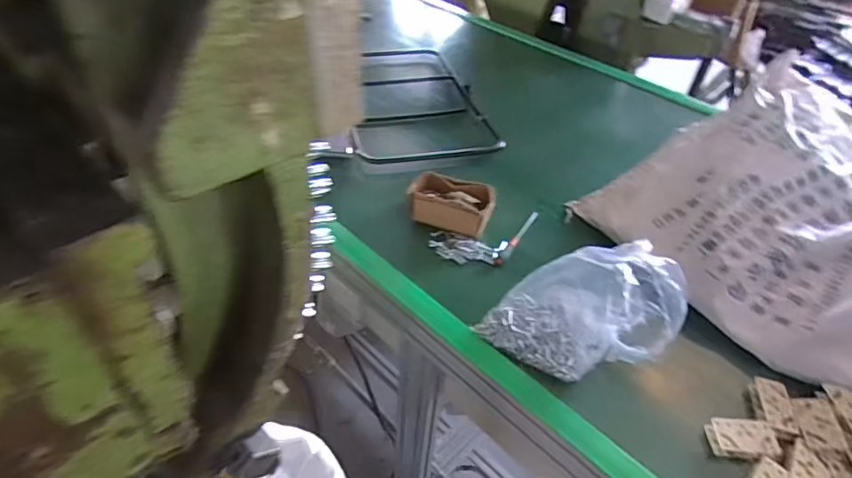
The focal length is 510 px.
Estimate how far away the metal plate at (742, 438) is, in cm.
67.2
